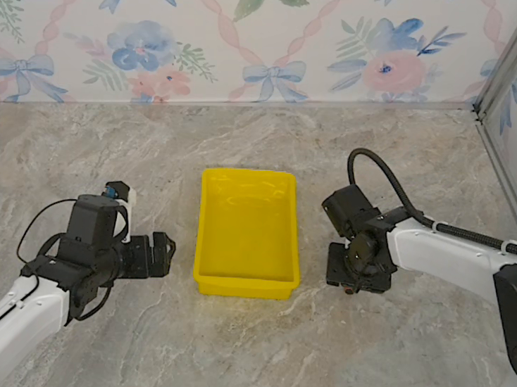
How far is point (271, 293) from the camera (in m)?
0.922
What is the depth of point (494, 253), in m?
0.545
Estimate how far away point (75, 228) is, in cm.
67.7
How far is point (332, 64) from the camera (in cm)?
117.9
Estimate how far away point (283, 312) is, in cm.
91.6
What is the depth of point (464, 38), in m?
1.116
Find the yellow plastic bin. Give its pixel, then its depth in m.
(246, 249), 0.994 m
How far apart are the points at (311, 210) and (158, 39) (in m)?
0.481
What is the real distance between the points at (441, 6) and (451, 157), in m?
0.317
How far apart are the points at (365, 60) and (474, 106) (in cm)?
31.0
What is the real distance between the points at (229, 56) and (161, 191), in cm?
33.4
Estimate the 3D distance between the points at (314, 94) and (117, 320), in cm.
69.2
